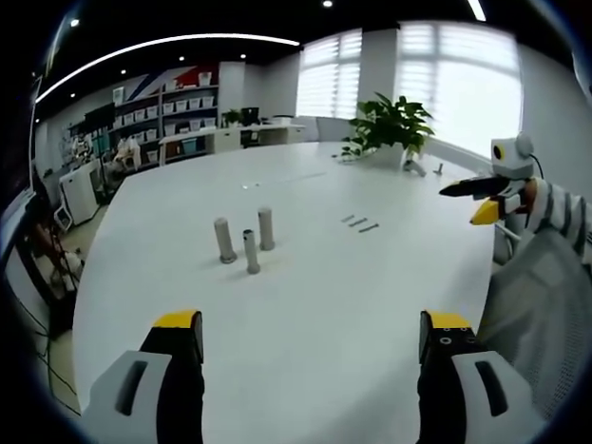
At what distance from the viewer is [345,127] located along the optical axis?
1.500 m

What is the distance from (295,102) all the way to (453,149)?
351.2 centimetres

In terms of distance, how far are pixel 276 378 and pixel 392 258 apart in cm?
25.0

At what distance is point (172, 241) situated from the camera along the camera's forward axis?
1.046 feet

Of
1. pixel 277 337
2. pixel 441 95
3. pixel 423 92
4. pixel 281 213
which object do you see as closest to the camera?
pixel 277 337

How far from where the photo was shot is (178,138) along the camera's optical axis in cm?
247.1

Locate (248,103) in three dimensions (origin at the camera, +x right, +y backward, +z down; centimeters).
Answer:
(-136.2, -482.7, -330.0)

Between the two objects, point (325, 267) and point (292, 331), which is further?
point (325, 267)

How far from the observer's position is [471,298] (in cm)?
20.6

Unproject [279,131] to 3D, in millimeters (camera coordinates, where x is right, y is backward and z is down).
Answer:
(-294, -3254, -1563)

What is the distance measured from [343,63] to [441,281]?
381.0 centimetres

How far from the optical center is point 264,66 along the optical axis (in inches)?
178.78

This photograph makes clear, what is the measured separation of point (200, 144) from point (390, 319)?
16.998 feet

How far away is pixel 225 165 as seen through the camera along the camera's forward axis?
29.48 inches

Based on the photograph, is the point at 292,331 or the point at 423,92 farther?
the point at 423,92

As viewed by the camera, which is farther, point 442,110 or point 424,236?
point 442,110

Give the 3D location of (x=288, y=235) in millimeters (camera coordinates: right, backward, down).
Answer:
(-13, -348, 23)

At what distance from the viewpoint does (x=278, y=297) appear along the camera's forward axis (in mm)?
233

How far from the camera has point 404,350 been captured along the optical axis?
162 millimetres

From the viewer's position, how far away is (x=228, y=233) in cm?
26.9

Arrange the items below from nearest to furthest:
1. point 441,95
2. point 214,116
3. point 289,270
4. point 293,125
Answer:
point 289,270
point 441,95
point 293,125
point 214,116

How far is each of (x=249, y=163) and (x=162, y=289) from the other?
2.107 feet

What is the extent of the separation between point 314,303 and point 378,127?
868mm
